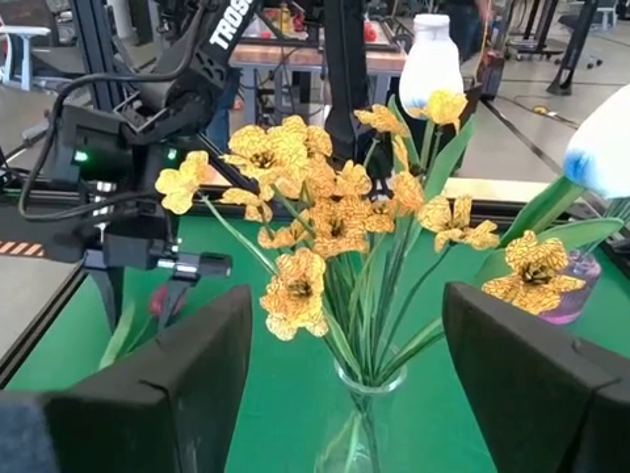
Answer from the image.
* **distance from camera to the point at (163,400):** 2 in.
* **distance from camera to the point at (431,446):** 15 in.
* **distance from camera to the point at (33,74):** 100 in.
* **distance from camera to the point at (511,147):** 124 in.
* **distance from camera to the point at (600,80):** 179 in.
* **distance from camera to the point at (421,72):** 10 in.
